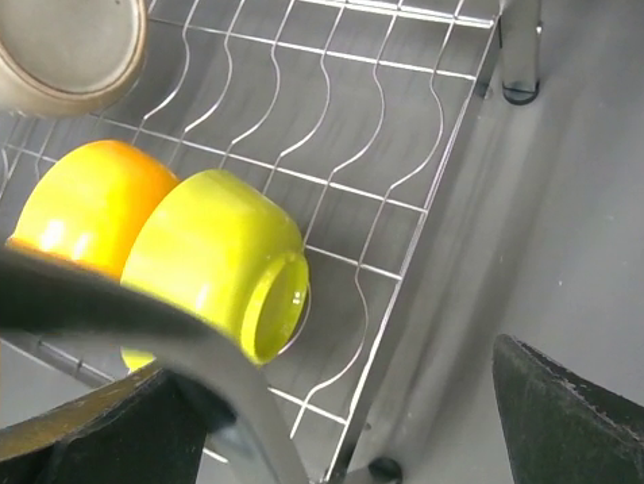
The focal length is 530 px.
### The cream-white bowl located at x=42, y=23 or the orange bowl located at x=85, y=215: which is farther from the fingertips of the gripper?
cream-white bowl

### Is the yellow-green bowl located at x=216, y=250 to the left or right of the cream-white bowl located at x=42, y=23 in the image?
right

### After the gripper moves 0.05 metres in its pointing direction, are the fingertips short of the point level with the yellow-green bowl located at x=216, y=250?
Yes

